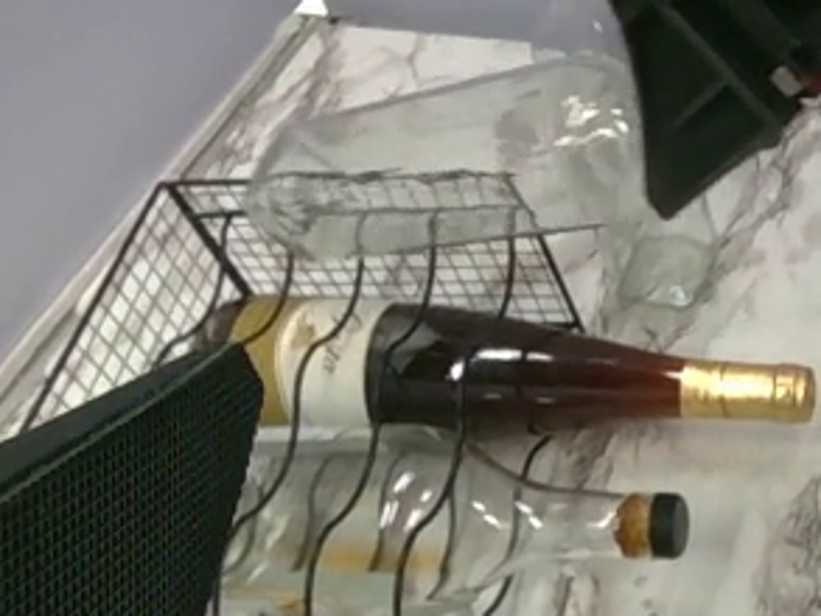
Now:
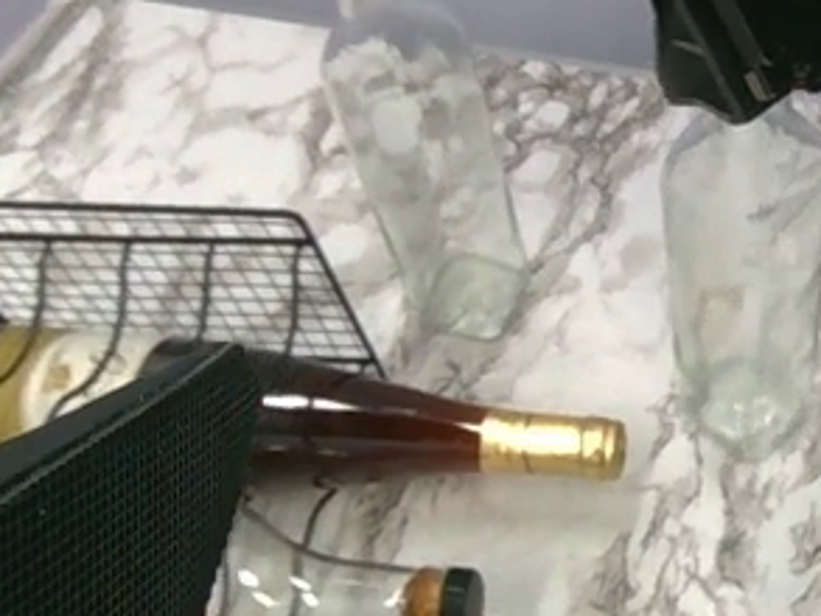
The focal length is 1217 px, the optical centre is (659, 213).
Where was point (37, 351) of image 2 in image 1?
[286, 313]
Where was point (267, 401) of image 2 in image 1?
[483, 357]
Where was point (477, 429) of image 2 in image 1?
[677, 376]
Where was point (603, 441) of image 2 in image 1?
[795, 384]
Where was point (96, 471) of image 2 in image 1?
on the gripper
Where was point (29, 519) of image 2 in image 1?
on the gripper
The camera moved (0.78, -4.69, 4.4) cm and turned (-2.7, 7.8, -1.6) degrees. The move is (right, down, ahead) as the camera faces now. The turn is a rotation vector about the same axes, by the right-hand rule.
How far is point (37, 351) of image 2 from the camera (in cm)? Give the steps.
Same point in image 1: (286, 313)
Lens distortion: small
With the camera's turn undone = (286, 313) rotated by (2.7, -7.8, 1.6) degrees = (95, 246)
Disparity in y = 246 − 351 = -105 px
Pixels from centre = 246 − 213 = 33 px
Depth = (focal length × move down − pixels from centre × move ahead) / disparity = (1217 × (-4.69) − 33 × 4.4) / (-105) = (-5707.73 − 145.2) / (-105) = -5852.93 / (-105) = 55.7 cm
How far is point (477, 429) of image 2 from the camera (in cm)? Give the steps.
Same point in image 1: (677, 376)
Lens distortion: small
With the camera's turn undone = (677, 376) rotated by (2.7, -7.8, 1.6) degrees = (507, 317)
Disparity in y = 317 − 429 = -112 px
Pixels from centre = 317 − 213 = 104 px
Depth = (focal length × move down − pixels from centre × move ahead) / disparity = (1217 × (-4.69) − 104 × 4.4) / (-112) = (-5707.73 − 457.6) / (-112) = -6165.33 / (-112) = 55.0 cm
